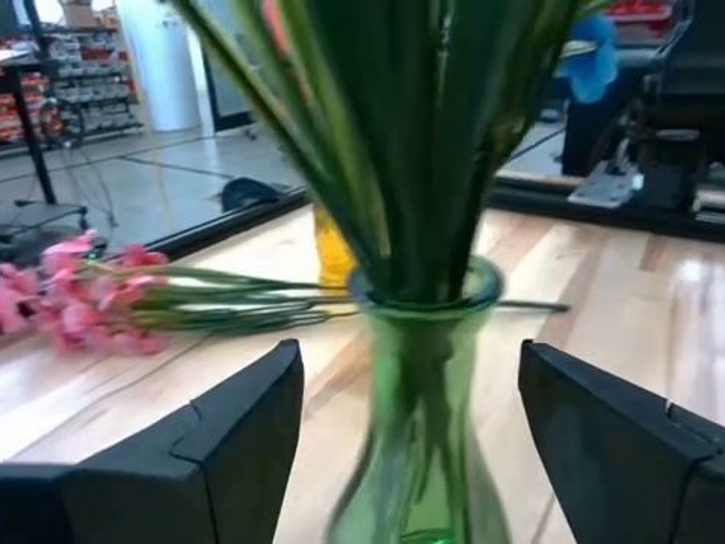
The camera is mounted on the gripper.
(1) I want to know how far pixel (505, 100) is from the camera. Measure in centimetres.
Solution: 8.5
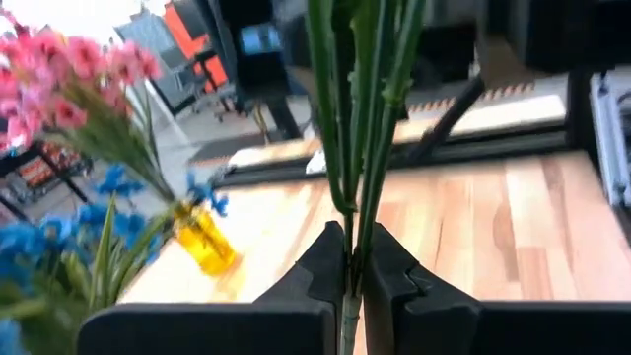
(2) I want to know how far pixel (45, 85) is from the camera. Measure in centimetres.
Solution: 30.2
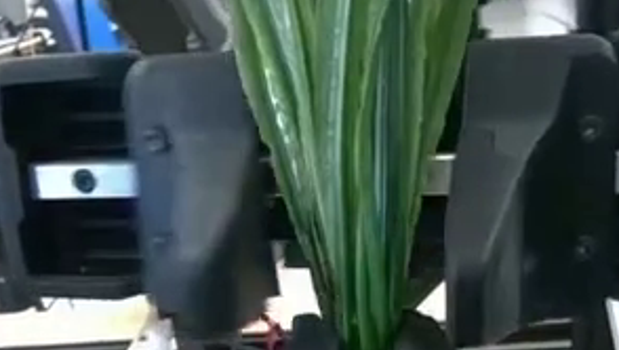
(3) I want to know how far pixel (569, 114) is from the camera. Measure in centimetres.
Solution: 13.7
